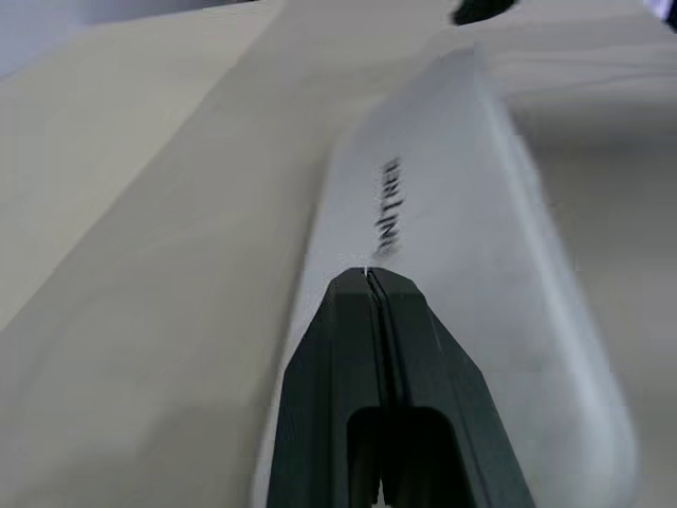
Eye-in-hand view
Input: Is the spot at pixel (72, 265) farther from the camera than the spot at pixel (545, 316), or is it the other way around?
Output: The more distant is the spot at pixel (72, 265).
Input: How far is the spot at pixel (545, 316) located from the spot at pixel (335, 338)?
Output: 0.049 m
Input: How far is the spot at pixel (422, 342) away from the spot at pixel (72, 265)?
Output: That's roughly 0.244 m.
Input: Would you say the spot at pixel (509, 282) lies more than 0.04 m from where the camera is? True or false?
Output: True.
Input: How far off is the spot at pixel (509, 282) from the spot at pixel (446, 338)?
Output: Roughly 0.037 m in a straight line.
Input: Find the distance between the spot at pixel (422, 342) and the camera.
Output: The spot at pixel (422, 342) sits about 0.066 m away.
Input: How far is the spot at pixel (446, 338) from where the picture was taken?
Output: The spot at pixel (446, 338) sits about 0.070 m away.
